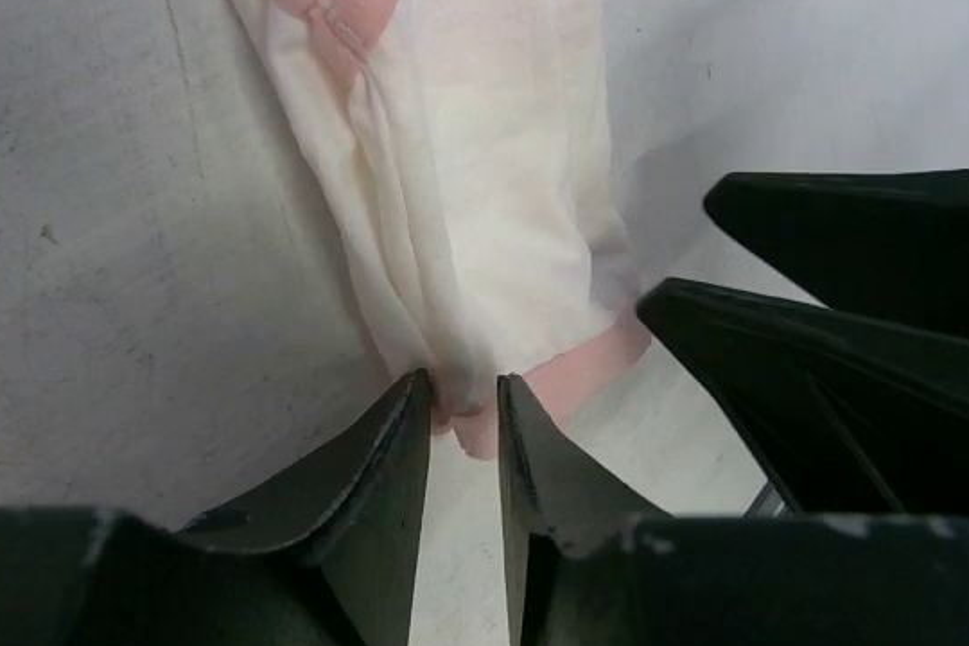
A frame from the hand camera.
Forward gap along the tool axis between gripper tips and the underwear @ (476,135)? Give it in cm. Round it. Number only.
4

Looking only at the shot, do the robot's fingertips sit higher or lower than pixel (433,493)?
higher

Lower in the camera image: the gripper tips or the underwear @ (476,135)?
the gripper tips

